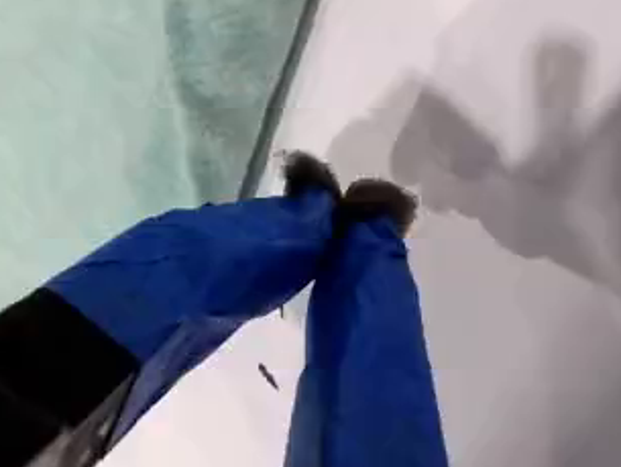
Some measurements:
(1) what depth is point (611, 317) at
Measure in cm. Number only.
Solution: 17.4
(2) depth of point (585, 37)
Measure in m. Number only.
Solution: 0.167
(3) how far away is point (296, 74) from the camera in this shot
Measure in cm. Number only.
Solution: 20.4
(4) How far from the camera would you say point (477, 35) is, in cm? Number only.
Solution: 17.9
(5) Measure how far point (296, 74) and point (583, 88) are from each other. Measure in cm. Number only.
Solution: 6.0
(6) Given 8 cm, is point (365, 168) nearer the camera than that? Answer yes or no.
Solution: no
